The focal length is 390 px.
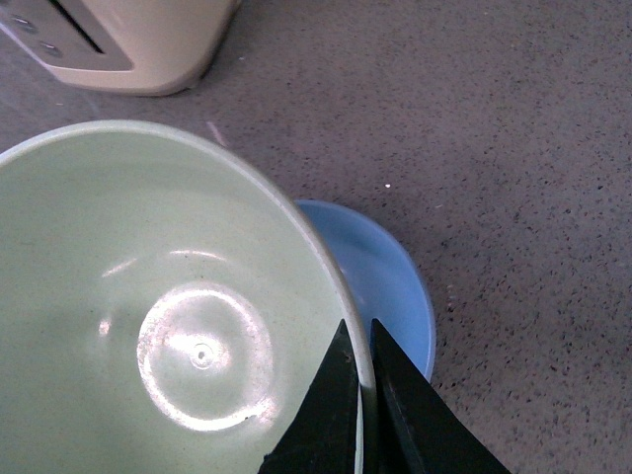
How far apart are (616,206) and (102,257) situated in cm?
26.0

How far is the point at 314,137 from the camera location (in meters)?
0.268

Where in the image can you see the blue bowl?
(380, 286)

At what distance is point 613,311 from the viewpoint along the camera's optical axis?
8.03 inches

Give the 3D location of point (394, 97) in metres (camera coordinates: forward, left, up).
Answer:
(0.267, -0.053, 0.099)

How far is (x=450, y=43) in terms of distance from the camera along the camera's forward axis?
27.3cm

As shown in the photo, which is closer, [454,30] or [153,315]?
[153,315]

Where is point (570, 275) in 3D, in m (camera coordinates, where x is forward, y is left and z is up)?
(0.213, -0.139, -0.018)

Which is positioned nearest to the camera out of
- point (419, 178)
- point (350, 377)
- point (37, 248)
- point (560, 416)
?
point (350, 377)

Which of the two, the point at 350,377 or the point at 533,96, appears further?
the point at 533,96

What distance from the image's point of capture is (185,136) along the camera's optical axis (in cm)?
8.0

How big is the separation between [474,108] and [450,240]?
9.3 centimetres

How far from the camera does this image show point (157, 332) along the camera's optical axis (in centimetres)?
14.3

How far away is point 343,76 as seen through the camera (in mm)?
280

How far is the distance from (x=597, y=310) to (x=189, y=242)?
0.682ft

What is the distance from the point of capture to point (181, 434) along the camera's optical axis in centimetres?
13.9

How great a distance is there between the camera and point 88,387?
14.1 cm

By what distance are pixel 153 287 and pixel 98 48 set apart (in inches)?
7.48
